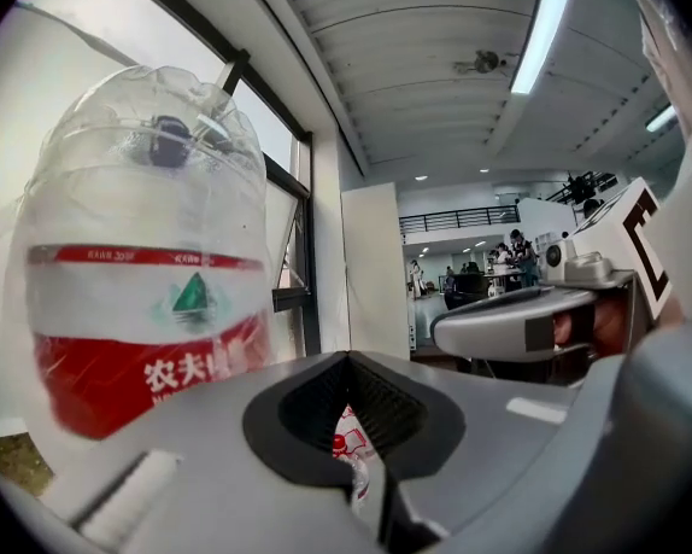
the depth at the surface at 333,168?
1.36 m

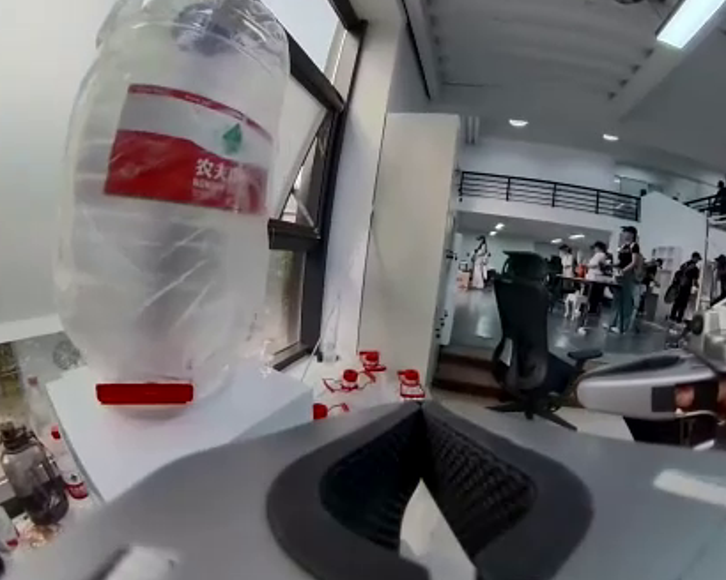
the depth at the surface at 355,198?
1.45 m

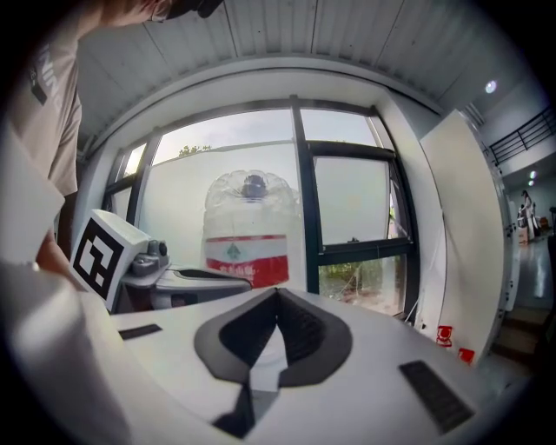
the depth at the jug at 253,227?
0.24 m

